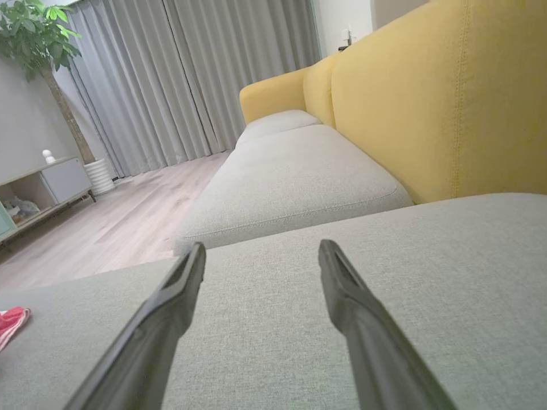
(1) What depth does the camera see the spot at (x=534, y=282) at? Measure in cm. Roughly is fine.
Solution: 25 cm.
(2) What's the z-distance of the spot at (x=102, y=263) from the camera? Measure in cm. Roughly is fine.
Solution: 139 cm.
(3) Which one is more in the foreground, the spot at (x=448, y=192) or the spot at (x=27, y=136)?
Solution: The spot at (x=448, y=192).
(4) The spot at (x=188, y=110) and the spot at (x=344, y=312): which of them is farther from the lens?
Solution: The spot at (x=188, y=110).
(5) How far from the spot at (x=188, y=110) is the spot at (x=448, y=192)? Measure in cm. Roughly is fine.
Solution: 345 cm.
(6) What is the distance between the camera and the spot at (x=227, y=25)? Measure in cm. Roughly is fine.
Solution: 321 cm.
